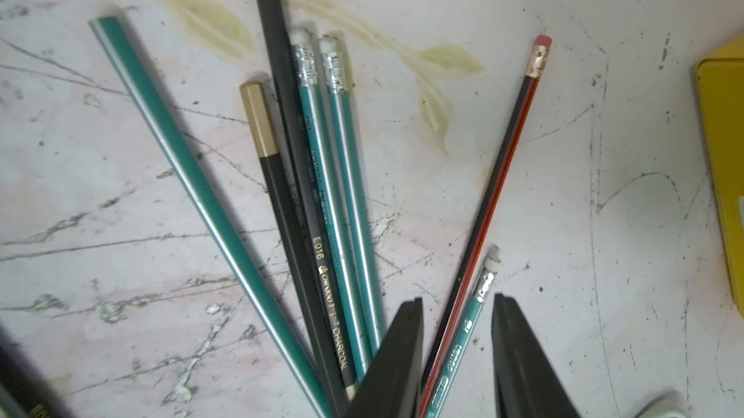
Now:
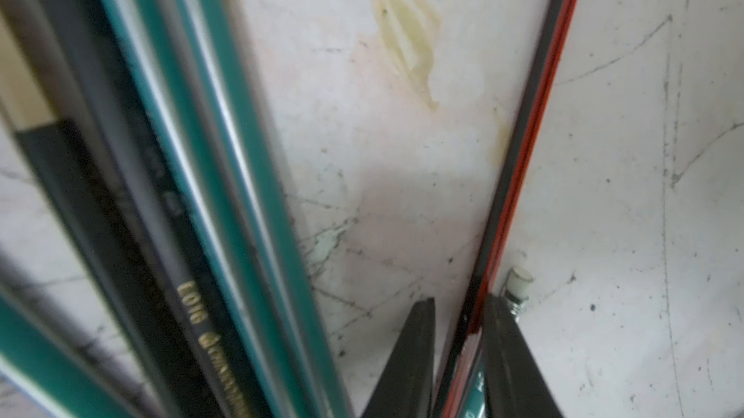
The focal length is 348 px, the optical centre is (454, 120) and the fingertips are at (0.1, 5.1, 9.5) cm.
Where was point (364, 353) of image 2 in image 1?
[395, 295]
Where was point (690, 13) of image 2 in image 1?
[606, 102]
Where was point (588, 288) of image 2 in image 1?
[537, 274]
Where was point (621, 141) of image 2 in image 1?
[560, 180]
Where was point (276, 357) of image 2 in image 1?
[352, 286]
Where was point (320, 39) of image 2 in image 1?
[390, 116]
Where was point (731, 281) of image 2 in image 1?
[647, 285]
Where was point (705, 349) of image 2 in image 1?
[628, 335]
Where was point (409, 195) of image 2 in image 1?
[429, 202]
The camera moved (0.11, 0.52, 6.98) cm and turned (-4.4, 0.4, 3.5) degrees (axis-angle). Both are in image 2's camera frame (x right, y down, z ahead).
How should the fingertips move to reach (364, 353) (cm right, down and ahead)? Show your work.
Same point in image 1: (395, 295)
Lens distortion: small
Corrected for the turn = (395, 295) rotated by (4.4, -0.4, -3.5) degrees = (404, 266)
Shift in y = 266 - 353 = -87 px
Pixels from centre = 266 - 120 = 146 px
Depth = (focal length * move down - pixels from centre * move ahead) / shift = (348 * 0.52 - 146 * 6.98) / (-87) = (180.96 - 1019.08) / (-87) = -838.12 / (-87) = 9.6 cm
Right of the camera: about -2.5 cm
Down from the camera: about 6.0 cm
Offset = (right, down, depth) - fingertips = (-2.5, 6.0, 9.6) - (0.1, 5.1, 9.5) = (-2.6, 0.9, 0.1) cm
If I closed now, would that point be between the fingertips? maybe
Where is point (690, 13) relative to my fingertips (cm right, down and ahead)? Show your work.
Same point in image 1: (606, 102)
Lens distortion: small
Corrected for the turn = (606, 102) rotated by (4.4, -0.4, -3.5) degrees = (602, 66)
Shift in x = 602 - 690 = -88 px
Pixels from centre = 602 - 454 = 148 px
Depth = (focal length * move right - pixels from centre * move ahead) / shift = (348 * 0.11 - 148 * 6.98) / (-88) = (38.28 - 1033.04) / (-88) = -994.76 / (-88) = 11.3 cm
Right of the camera: about 7.7 cm
Down from the camera: about -3.3 cm
Offset = (right, down, depth) - fingertips = (7.7, -3.3, 11.3) - (0.1, 5.1, 9.5) = (7.6, -8.4, 1.8) cm
If I closed now, would that point be between the fingertips? no
